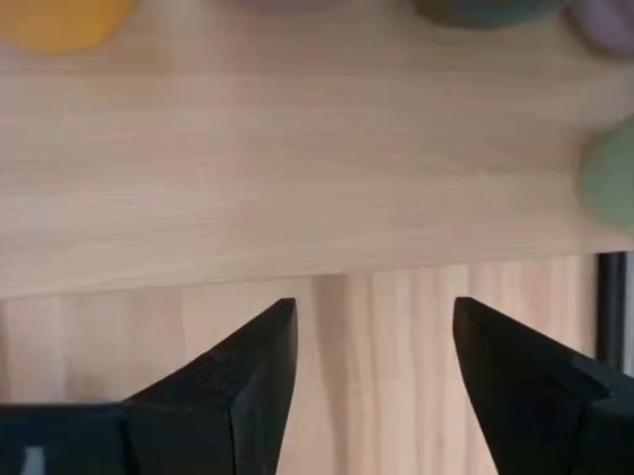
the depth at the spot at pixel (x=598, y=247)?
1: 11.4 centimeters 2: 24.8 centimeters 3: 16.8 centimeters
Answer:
2
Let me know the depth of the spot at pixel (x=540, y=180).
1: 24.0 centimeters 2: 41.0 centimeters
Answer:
1
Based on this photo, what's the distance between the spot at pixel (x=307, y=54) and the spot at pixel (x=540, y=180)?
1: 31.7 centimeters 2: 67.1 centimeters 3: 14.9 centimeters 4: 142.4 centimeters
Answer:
3
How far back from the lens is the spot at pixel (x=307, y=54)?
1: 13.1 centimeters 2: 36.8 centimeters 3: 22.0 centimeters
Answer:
3
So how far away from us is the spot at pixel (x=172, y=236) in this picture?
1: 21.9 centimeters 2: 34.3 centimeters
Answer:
1
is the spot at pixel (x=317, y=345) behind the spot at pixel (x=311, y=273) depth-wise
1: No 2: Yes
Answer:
2
